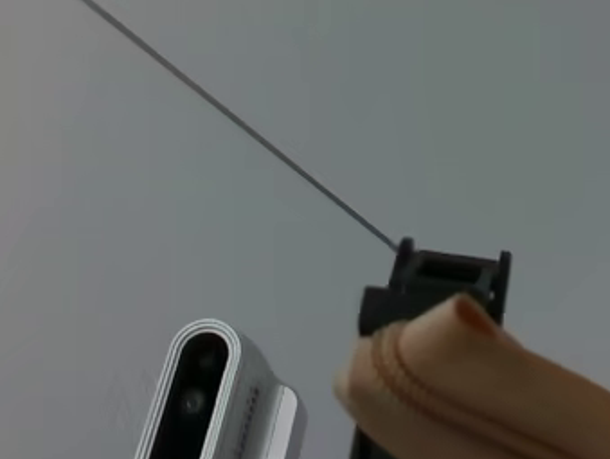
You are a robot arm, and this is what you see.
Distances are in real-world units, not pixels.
Compute the norm of the vector from pixel 35,254 to pixel 582,202. Answer: 14.3 in
Let me check the distance from pixel 600,278 to pixel 594,18. Answer: I get 6.9 in.
Report the depth value at pixel 466,197. Answer: Pixel 466,197 sits about 28.5 in away.
